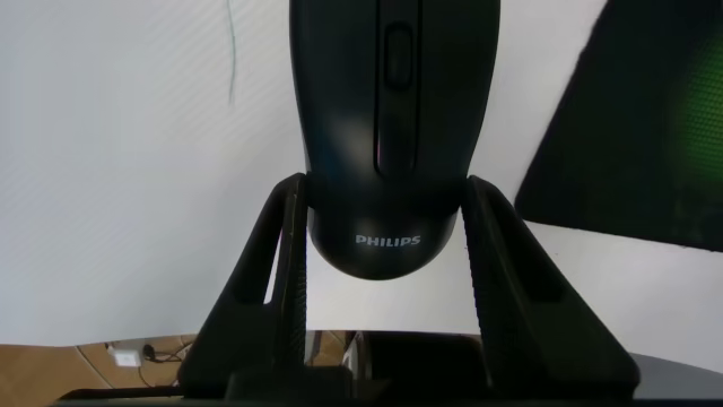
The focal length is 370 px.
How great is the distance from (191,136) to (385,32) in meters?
0.172

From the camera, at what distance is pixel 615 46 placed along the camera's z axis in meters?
0.214

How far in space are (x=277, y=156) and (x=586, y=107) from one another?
0.657 feet

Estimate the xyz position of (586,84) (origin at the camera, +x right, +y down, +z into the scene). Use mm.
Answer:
(144, -73, 223)

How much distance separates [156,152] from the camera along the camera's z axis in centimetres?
22.9

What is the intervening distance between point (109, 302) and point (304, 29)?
28.4cm

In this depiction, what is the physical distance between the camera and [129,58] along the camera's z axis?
0.204 metres

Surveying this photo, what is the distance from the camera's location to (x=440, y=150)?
10.6 cm

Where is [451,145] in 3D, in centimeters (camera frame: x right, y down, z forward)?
(2.8, -1.7, 10.7)

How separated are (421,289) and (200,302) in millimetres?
176

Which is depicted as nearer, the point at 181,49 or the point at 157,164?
the point at 181,49

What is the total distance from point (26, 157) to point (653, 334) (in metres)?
0.521

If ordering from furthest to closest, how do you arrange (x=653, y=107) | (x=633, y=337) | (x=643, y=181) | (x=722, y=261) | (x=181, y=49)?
1. (x=633, y=337)
2. (x=722, y=261)
3. (x=643, y=181)
4. (x=653, y=107)
5. (x=181, y=49)

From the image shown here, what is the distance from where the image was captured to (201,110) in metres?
0.219

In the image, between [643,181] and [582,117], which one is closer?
[582,117]

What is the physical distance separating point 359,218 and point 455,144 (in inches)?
1.43

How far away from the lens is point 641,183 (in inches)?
10.15

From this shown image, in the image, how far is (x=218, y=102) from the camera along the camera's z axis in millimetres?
217

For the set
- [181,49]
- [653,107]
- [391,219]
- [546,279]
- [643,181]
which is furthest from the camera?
[643,181]

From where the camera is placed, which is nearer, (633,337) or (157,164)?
(157,164)

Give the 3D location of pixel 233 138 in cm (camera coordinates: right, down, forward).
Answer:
(-7.6, -4.0, 22.8)

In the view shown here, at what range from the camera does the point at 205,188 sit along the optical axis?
0.796ft

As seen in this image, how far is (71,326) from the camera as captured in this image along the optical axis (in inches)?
11.40
